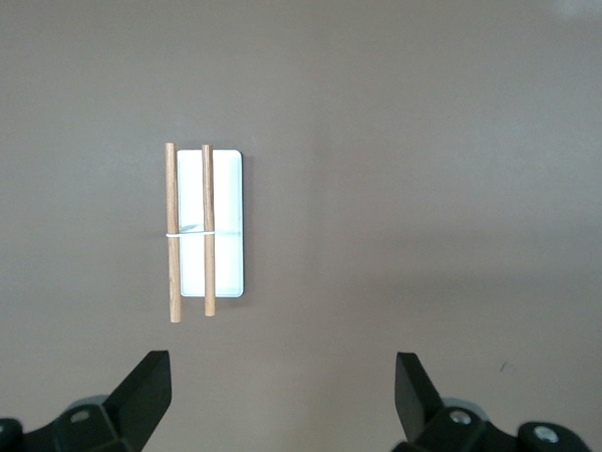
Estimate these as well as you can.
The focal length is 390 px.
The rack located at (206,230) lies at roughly 0.56 m from the camera.
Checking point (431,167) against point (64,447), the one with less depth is point (64,447).
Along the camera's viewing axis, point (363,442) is 0.67 m out.
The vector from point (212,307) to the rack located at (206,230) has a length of 0.11 m.
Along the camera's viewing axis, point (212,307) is 0.56 m out.
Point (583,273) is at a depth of 0.64 m.
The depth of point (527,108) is 0.62 m.
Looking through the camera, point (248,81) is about 0.63 m away.
